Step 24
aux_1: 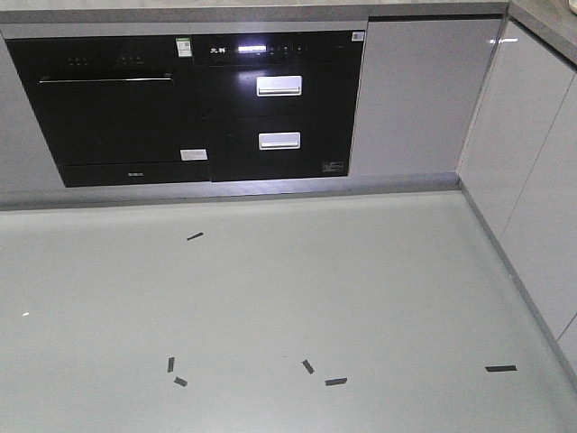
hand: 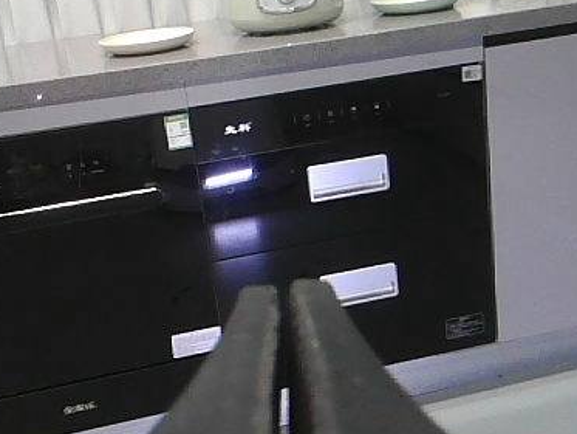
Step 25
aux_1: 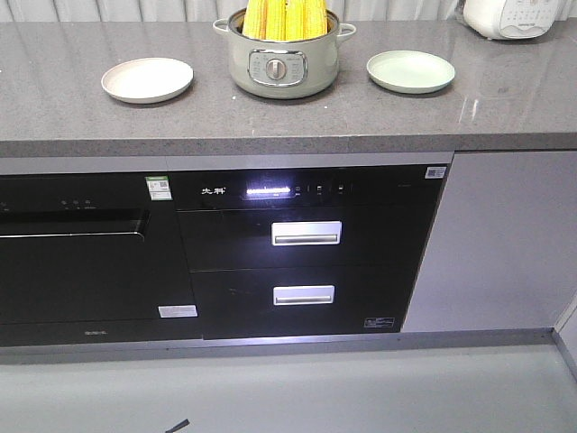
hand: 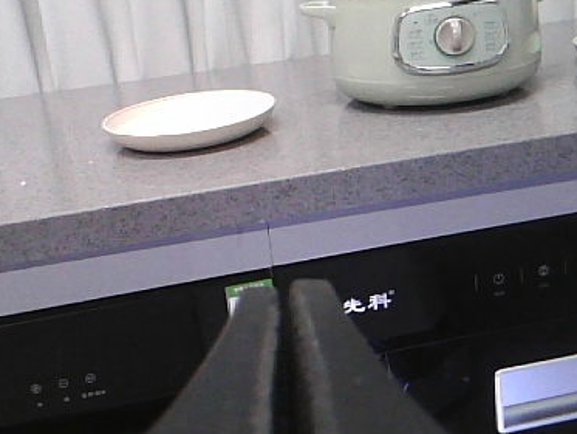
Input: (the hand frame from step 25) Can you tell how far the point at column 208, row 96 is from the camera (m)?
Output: 0.95
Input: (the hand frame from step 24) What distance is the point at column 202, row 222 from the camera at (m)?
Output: 1.50
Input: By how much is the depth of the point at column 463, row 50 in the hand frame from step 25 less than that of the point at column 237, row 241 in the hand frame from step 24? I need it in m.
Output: 0.74
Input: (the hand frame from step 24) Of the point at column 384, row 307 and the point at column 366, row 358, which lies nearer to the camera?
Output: point at column 366, row 358
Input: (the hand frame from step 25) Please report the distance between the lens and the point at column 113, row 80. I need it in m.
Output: 1.27
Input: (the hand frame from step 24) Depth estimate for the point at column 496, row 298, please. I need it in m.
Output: 1.70
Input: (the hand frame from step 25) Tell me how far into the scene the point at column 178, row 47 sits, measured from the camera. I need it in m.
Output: 1.26
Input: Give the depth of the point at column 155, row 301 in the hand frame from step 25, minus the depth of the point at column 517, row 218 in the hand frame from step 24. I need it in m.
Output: -0.91
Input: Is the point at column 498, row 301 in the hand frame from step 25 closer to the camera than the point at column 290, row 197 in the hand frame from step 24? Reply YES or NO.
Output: YES
